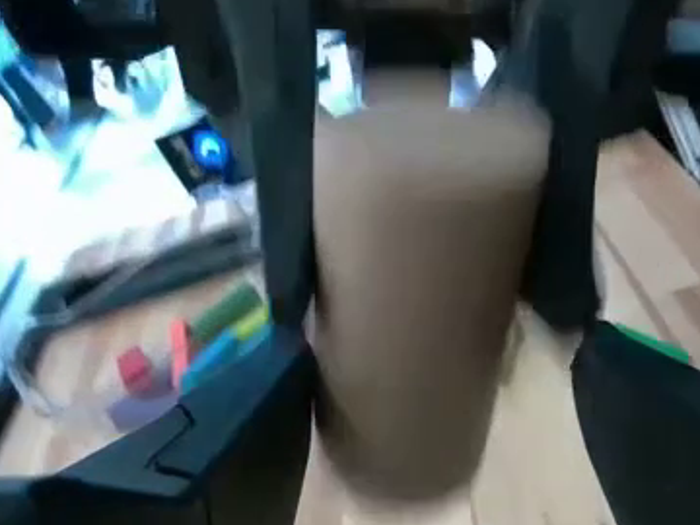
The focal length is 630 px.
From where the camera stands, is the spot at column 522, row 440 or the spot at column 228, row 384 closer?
The spot at column 228, row 384.

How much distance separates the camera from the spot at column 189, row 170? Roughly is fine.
Approx. 89 in.

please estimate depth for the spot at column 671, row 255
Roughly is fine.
Approx. 20 in.

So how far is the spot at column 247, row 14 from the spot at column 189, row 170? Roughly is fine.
Approx. 89 in.

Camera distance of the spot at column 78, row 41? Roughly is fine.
Approx. 6 in.

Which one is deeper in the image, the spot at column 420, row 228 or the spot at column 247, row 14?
The spot at column 247, row 14.

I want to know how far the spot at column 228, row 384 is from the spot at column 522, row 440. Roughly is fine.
Approx. 16 in.

